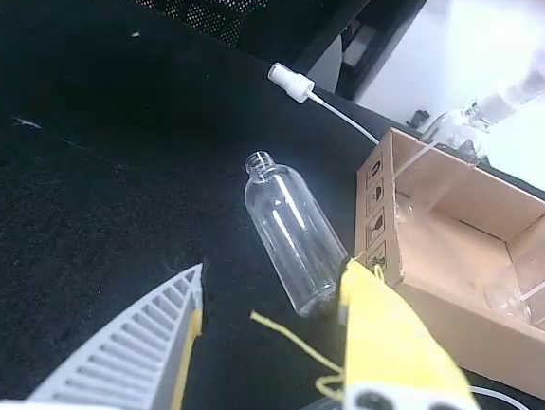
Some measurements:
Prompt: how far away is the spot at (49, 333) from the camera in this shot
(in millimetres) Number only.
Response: 196

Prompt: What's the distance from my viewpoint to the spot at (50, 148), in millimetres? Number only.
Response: 261

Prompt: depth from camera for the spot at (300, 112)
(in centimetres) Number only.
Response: 39.7

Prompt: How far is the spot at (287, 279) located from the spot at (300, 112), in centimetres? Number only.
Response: 19.7

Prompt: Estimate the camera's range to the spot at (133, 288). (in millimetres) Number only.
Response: 226

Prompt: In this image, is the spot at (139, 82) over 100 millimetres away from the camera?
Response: yes

